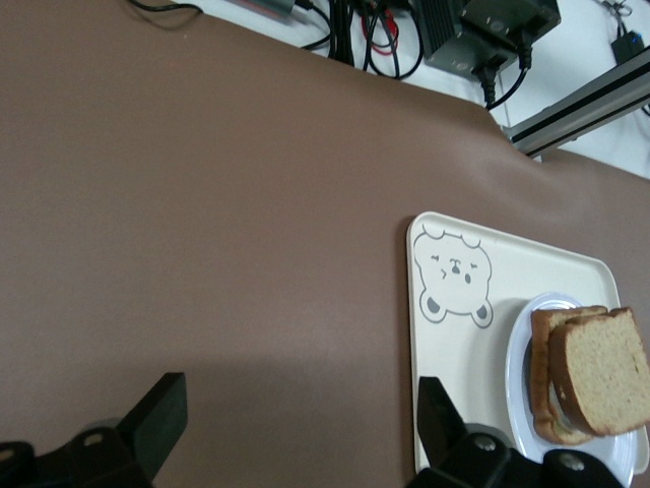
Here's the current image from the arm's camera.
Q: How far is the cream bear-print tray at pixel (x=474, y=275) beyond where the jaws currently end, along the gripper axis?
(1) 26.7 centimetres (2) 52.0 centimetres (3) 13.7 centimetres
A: (1) 26.7 centimetres
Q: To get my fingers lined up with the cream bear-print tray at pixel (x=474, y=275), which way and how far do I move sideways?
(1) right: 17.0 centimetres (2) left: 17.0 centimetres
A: (1) right: 17.0 centimetres
